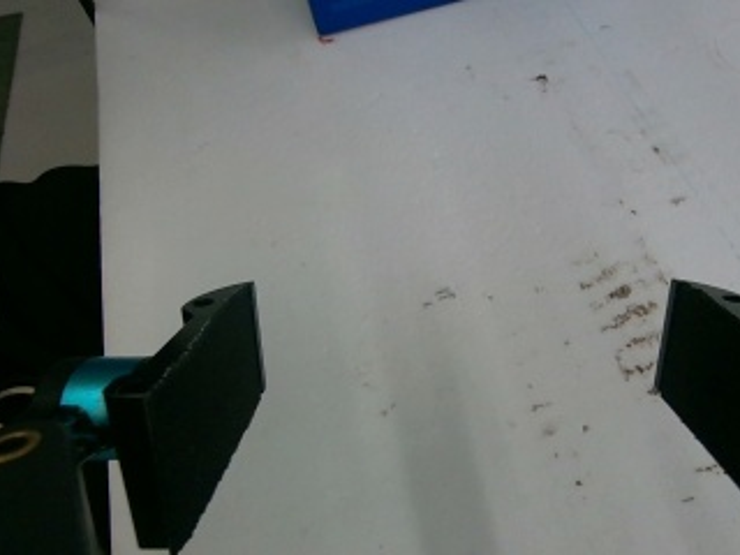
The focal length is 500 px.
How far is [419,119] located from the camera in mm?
281

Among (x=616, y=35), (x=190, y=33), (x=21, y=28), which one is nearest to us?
(x=616, y=35)

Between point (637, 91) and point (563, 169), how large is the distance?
70mm

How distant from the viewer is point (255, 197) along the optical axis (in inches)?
10.77

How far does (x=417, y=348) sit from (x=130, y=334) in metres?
0.139

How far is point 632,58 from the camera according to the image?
0.914 feet

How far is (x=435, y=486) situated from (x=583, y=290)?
11.0 cm

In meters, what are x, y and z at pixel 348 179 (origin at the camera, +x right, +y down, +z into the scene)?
(-0.011, -0.053, 0.270)

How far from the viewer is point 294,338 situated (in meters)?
0.237

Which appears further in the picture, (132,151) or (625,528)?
(132,151)

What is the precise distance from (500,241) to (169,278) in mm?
166

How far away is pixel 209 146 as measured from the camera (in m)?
0.293

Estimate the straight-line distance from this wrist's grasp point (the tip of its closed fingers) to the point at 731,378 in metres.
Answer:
0.055

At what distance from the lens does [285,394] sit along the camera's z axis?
22.7 cm

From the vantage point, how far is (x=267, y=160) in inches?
11.14

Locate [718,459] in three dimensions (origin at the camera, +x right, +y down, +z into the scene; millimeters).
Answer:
(59, 31, 81)

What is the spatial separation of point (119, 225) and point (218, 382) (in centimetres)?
22.8

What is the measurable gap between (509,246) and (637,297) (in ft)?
0.204

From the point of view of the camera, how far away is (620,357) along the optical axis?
8.31 inches

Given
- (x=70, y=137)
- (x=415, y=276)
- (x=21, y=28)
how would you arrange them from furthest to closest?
(x=21, y=28), (x=70, y=137), (x=415, y=276)

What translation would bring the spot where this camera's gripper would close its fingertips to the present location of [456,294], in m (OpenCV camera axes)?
(0.024, 0.002, 0.123)

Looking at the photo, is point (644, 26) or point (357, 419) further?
point (644, 26)

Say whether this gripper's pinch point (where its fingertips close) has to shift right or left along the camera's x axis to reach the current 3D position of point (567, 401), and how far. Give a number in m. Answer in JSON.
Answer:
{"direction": "right", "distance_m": 0.067}

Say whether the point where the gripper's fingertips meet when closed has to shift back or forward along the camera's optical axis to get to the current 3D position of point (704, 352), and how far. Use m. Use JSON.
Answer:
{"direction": "back", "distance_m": 0.028}

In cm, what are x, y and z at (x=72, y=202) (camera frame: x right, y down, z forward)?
(-23.5, -6.0, 41.5)

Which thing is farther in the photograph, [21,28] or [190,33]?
[21,28]

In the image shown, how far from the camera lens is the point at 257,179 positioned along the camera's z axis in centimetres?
27.9
